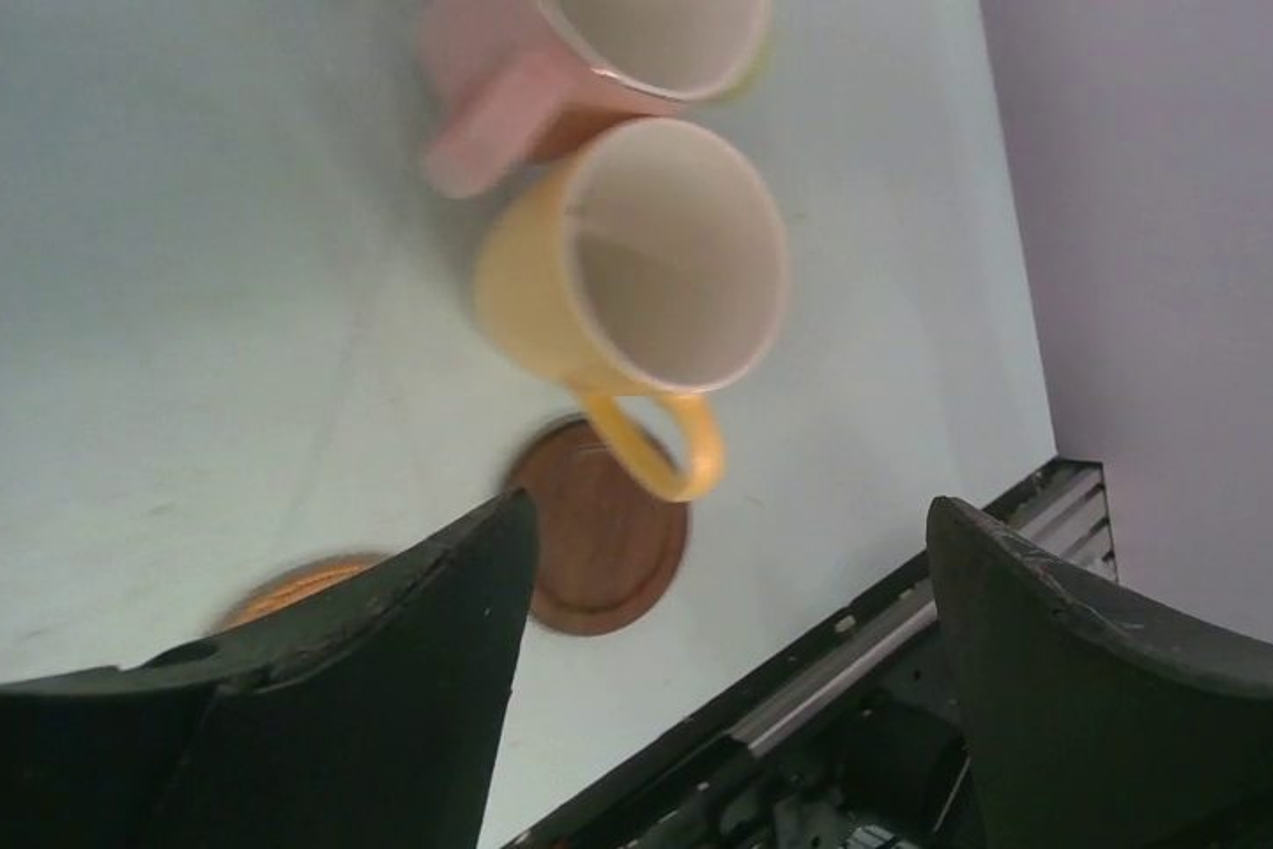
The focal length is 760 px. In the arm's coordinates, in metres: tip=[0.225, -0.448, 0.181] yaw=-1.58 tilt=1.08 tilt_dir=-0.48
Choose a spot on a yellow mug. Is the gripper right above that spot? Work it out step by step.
Yellow mug: pixel (632, 278)
Going straight down, the gripper lands at: (434, 481)
Gap right in the picture ≈ 0.063 m
Gap up in the picture ≈ 0.077 m
Picture right, in the arm's axes = (cos(yaw), sin(yaw)) = (cos(-1.58), sin(-1.58)) = (-0.009, -1.000)
Picture up, in the arm's axes = (-sin(yaw), cos(yaw)) = (1.000, -0.009)
Move = gap right × picture right + gap up × picture up = 0.063 × (-0.009, -1.000) + 0.077 × (1.000, -0.009) = (0.076, -0.064) m
Goal = tip + move = (0.225, -0.448) + (0.076, -0.064) = (0.301, -0.512) m
Length of the move = √(0.076² + (-0.064)²) = 0.099 m
Lined up (within 0.02 m)? 0.099 ≥ 0.02, so no
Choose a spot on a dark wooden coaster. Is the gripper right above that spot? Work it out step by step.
Dark wooden coaster: pixel (610, 529)
Going straight down, the gripper lands at: (434, 481)
Gap right in the picture ≈ 0.071 m
Gap up in the picture ≈ -0.022 m
Picture right, in the arm's axes = (cos(yaw), sin(yaw)) = (cos(-1.58), sin(-1.58)) = (-0.009, -1.000)
Picture up, in the arm's axes = (-sin(yaw), cos(yaw)) = (1.000, -0.009)
Move = gap right × picture right + gap up × picture up = 0.071 × (-0.009, -1.000) + (-0.022) × (1.000, -0.009) = (-0.023, -0.071) m
Goal = tip + move = (0.225, -0.448) + (-0.023, -0.071) = (0.202, -0.519) m
Length of the move = √((-0.023)² + (-0.071)²) = 0.075 m
Lined up (within 0.02 m)? 0.075 ≥ 0.02, so no
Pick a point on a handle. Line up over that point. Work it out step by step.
Handle: pixel (487, 140)
Going straight down, the gripper lands at: (434, 481)
Gap right in the picture ≈ -0.020 m (measured parallel to the ground, though from here the point appears right of the landing spot)
Gap up in the picture ≈ 0.091 m
Picture right, in the arm's axes = (cos(yaw), sin(yaw)) = (cos(-1.58), sin(-1.58)) = (-0.009, -1.000)
Picture up, in the arm's axes = (-sin(yaw), cos(yaw)) = (1.000, -0.009)
Move = gap right × picture right + gap up × picture up = -0.020 × (-0.009, -1.000) + 0.091 × (1.000, -0.009) = (0.091, 0.019) m
Goal = tip + move = (0.225, -0.448) + (0.091, 0.019) = (0.316, -0.429) m
Length of the move = √(0.091² + 0.019²) = 0.093 m
Already lined up (within 0.02 m)? 0.093 ≥ 0.02, so no
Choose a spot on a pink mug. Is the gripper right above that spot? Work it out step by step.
Pink mug: pixel (548, 69)
Going straight down, the gripper lands at: (434, 481)
Gap right in the picture ≈ -0.006 m (measured parallel to the ground, though from here the point appears right of the landing spot)
Gap up in the picture ≈ 0.111 m
Picture right, in the arm's axes = (cos(yaw), sin(yaw)) = (cos(-1.58), sin(-1.58)) = (-0.009, -1.000)
Picture up, in the arm's axes = (-sin(yaw), cos(yaw)) = (1.000, -0.009)
Move = gap right × picture right + gap up × picture up = -0.006 × (-0.009, -1.000) + 0.111 × (1.000, -0.009) = (0.111, 0.005) m
Goal = tip + move = (0.225, -0.448) + (0.111, 0.005) = (0.336, -0.443) m
Length of the move = √(0.111² + 0.005²) = 0.111 m
Lined up (within 0.02 m)? 0.111 ≥ 0.02, so no
